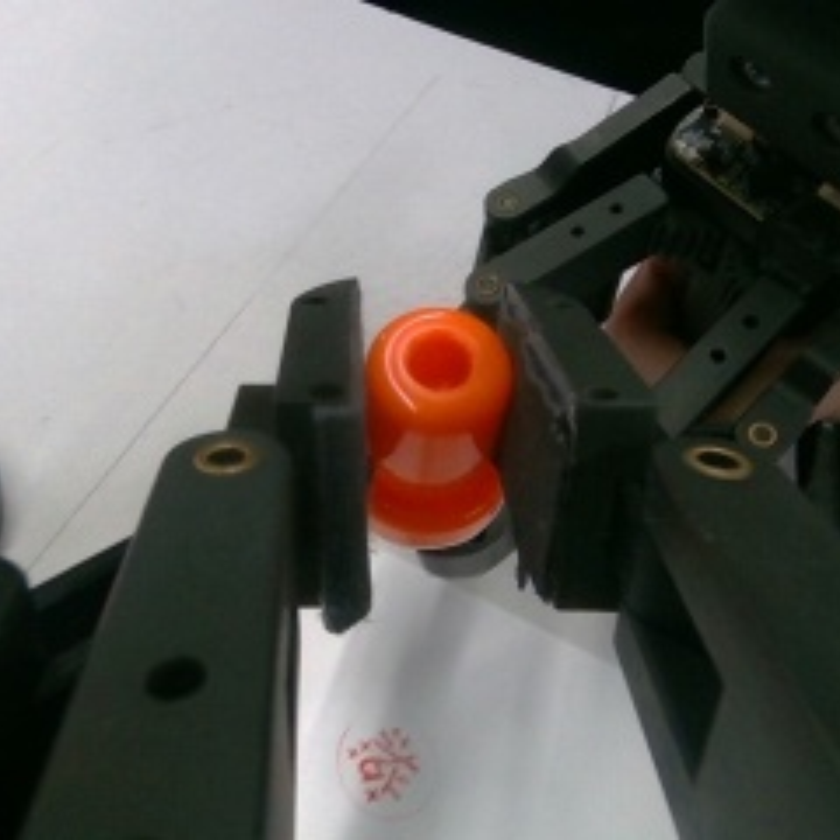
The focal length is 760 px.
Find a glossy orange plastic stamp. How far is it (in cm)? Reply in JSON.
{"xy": [435, 358], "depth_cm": 10.0}
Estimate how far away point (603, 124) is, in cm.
17.2
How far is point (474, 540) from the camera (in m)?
0.147
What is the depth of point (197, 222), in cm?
29.1
